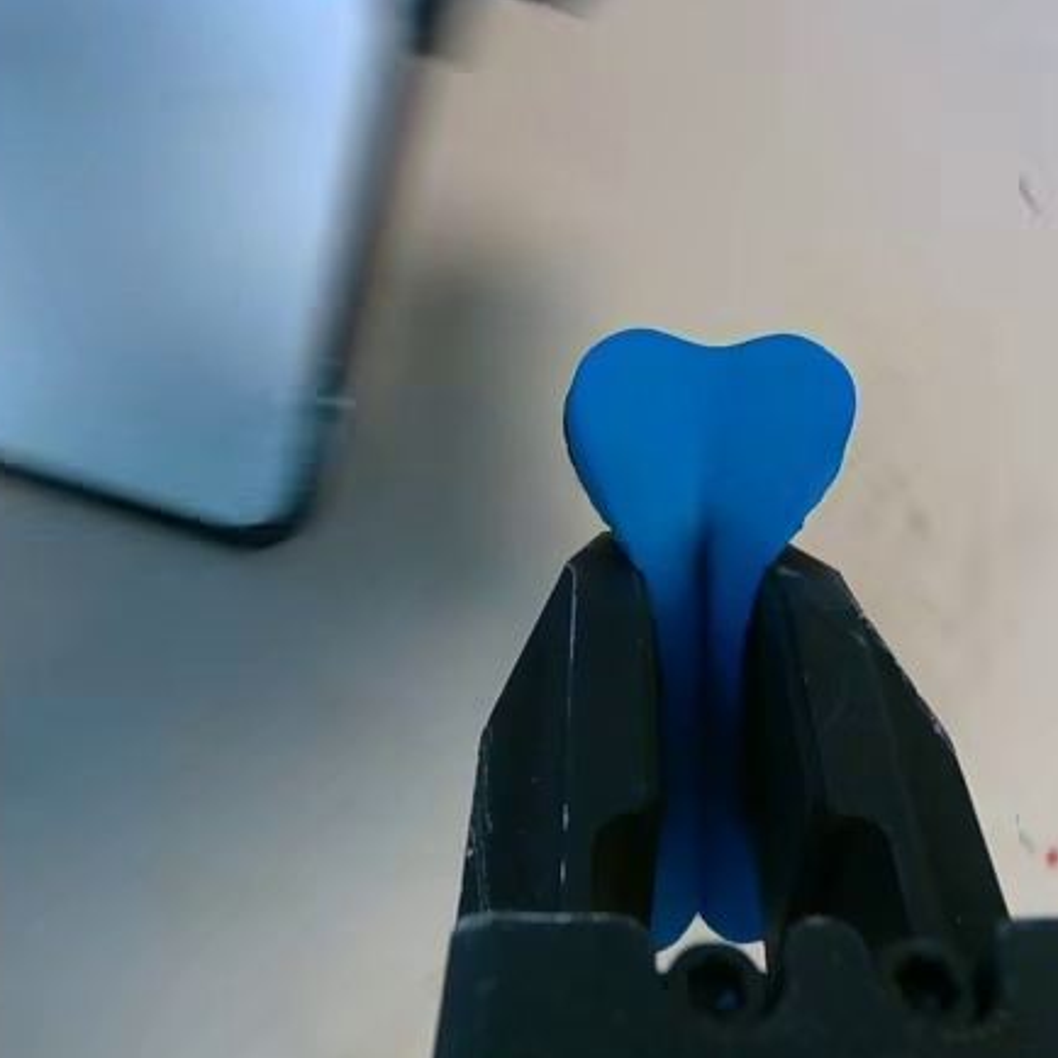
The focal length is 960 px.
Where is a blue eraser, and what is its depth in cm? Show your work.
Location: (708, 440)
Edge pixels: (711, 347), (711, 922)
Apparent span = 922 - 347 = 575 px
Physical span ≈ 6.1 cm
Distance = focal length · physical span / apparent span = 960 · 6.1 / 575 = 10.2 cm
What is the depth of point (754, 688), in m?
0.10
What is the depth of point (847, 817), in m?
0.08
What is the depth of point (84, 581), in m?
0.15
